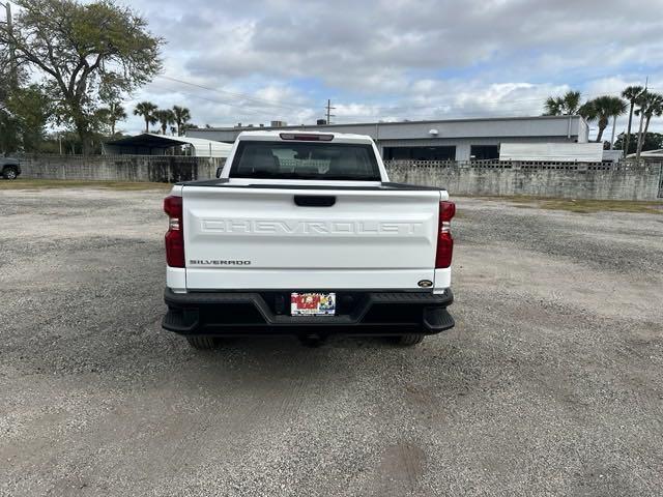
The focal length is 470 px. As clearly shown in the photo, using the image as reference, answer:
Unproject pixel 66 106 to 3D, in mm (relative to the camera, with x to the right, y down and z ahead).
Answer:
(-18210, -9800, 32094)

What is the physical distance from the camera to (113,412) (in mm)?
3164

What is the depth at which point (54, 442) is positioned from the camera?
282 cm

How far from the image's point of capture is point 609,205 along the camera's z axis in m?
19.3

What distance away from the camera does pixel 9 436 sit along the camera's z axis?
2875 mm

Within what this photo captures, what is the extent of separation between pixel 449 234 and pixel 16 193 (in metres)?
22.0

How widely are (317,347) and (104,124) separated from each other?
35.5 meters

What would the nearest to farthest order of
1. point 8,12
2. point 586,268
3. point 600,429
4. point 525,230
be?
point 600,429 < point 586,268 < point 525,230 < point 8,12

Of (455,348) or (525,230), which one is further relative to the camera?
(525,230)

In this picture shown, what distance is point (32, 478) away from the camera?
8.21ft

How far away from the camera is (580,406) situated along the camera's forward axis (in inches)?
132

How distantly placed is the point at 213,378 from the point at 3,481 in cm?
146

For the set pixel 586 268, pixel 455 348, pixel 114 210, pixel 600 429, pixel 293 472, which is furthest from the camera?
pixel 114 210

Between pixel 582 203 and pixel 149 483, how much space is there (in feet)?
71.6

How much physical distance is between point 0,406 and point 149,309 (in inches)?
79.9

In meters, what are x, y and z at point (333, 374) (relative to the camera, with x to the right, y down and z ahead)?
(0.01, 1.02, 3.78)

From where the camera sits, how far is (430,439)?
295 cm

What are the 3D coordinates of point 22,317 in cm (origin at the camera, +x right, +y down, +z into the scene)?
(-326, 73, 491)

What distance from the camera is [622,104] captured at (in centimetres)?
4375

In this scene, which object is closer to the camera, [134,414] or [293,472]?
[293,472]

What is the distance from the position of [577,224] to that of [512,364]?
10.7 meters

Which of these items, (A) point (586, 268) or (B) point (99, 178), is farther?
(B) point (99, 178)

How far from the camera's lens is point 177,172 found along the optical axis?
29.5 m
